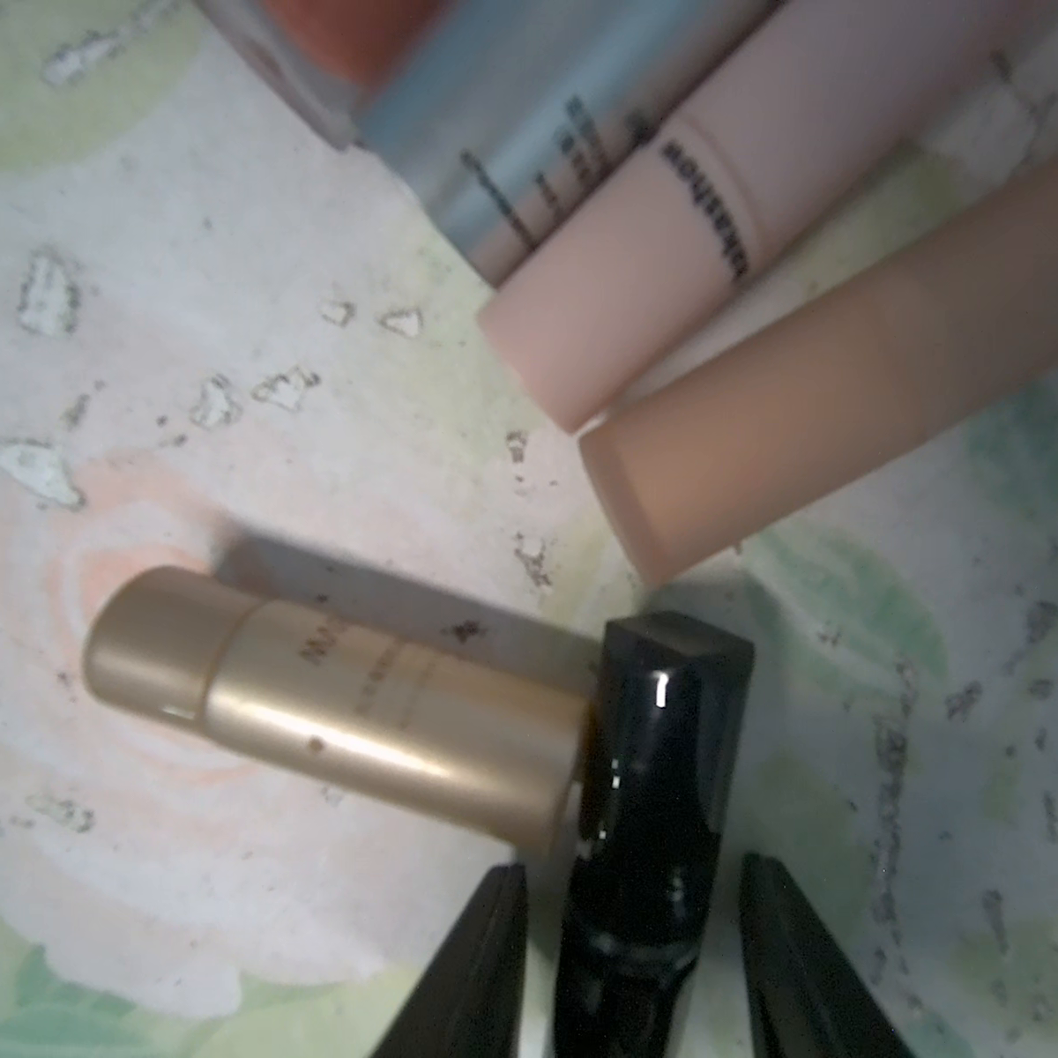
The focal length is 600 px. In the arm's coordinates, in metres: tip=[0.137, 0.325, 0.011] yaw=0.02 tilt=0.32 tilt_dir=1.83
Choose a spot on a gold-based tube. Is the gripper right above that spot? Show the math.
Gold-based tube: at (313, 692)
Where the gripper would land: (622, 888)
Gap right in the image ≈ -0.037 m
Gap up in the image ≈ 0.037 m
Image right, in the arm's axes = (cos(yaw), sin(yaw)) = (cos(0.02), sin(0.02)) = (1.000, 0.020)
Image up, in the arm's axes = (-sin(yaw), cos(yaw)) = (-0.020, 1.000)
Move = gap right × image right + gap up × image up = -0.037 × (1.000, 0.020) + 0.037 × (-0.020, 1.000) = (-0.038, 0.036) m
New position = tip + move = (0.137, 0.325) + (-0.038, 0.036) = (0.099, 0.361) m
Length of the move = √((-0.038)² + 0.036²) = 0.052 m
Lined up (within 0.02 m)? 0.052 ≥ 0.02, so no
